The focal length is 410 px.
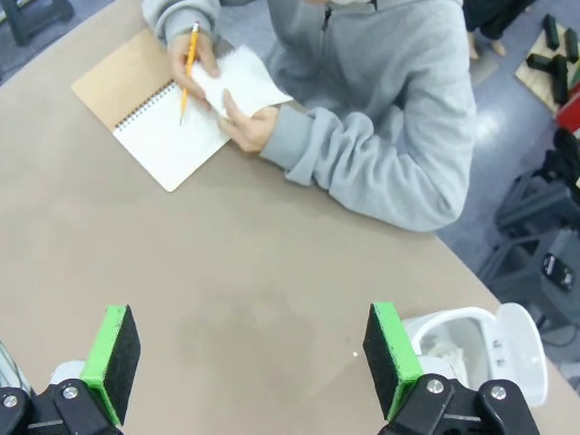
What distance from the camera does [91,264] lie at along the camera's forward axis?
53.6 centimetres

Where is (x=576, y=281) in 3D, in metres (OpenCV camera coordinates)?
(0.946, 0.210, 1.118)

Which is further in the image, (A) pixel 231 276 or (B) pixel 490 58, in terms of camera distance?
(B) pixel 490 58

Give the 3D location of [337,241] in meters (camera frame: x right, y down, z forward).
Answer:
(0.067, 0.034, 0.579)

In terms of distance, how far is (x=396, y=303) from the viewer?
1.839 feet

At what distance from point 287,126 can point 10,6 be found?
1768 mm

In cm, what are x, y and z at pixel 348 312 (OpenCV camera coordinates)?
(8.0, 13.1, 55.1)

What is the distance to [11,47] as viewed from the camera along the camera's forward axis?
161.9 cm

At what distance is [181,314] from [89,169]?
0.870 feet

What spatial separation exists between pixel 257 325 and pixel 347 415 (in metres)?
0.175

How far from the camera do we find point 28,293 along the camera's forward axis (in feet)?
1.683

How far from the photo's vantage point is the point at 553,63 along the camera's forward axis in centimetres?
182.9

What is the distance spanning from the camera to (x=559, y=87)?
1.787 metres

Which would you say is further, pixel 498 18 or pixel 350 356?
pixel 498 18

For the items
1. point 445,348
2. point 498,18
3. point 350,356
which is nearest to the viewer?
point 445,348

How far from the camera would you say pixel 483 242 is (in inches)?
61.91

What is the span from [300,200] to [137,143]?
262 mm

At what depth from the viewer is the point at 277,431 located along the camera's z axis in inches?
19.48

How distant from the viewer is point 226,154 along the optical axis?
1.977 feet

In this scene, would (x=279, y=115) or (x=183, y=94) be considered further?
(x=183, y=94)

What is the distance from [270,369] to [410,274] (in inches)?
9.41

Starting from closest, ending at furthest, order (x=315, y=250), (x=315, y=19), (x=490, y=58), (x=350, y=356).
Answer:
1. (x=350, y=356)
2. (x=315, y=250)
3. (x=315, y=19)
4. (x=490, y=58)

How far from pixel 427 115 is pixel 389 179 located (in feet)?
0.346
